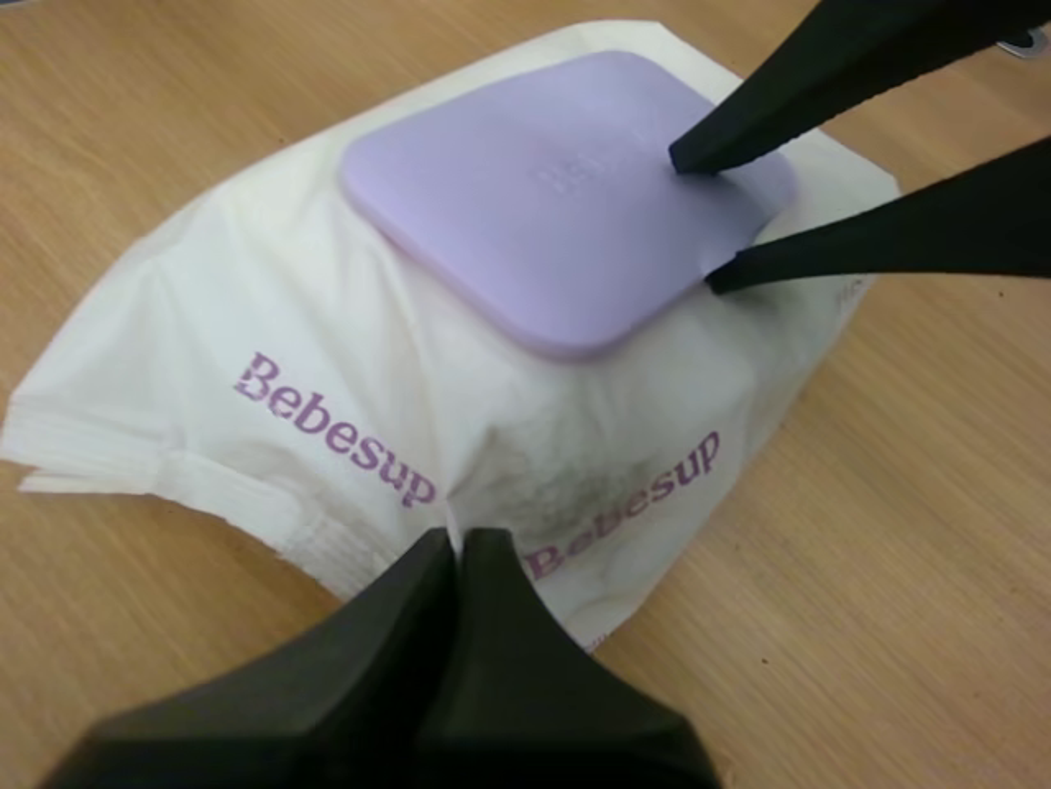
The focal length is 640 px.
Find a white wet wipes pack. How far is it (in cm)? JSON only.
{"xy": [265, 370], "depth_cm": 12.4}
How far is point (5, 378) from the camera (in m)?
0.161
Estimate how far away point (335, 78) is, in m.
0.250
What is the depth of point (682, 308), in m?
0.138
